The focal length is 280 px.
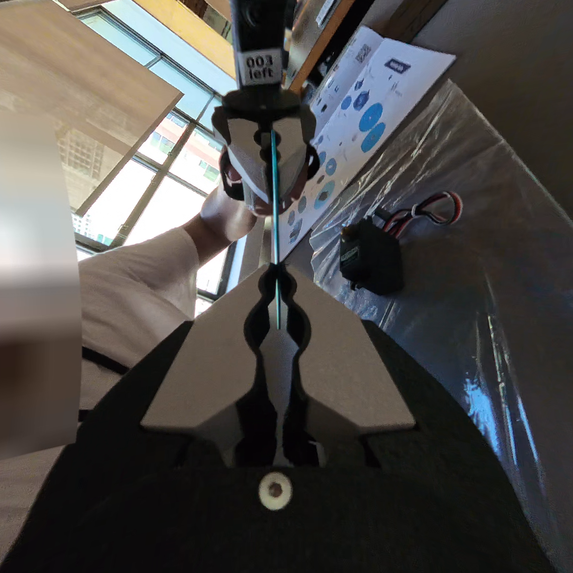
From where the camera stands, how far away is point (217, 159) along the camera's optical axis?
3.581 metres

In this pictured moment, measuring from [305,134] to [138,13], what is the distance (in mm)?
5286

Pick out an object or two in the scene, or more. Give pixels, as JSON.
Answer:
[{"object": "film", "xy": [490, 287]}]

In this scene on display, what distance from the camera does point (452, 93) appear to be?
228 millimetres

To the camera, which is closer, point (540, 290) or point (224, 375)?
point (224, 375)

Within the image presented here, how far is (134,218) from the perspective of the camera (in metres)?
2.276

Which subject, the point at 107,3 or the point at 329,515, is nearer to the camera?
the point at 329,515

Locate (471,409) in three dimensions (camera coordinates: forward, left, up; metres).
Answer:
(0.124, -0.081, -0.055)

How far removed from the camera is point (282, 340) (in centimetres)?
29.7

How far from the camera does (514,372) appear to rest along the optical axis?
0.118 meters

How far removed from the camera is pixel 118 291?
15.83 inches

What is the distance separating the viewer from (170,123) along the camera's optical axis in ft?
10.905

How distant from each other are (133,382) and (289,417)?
0.181 metres

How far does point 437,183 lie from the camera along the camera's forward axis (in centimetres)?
20.3

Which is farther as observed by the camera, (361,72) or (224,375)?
(361,72)

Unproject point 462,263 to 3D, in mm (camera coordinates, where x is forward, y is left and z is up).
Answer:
(160, -96, 12)

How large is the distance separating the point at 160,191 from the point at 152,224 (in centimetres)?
43.7

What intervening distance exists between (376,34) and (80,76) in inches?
124.86
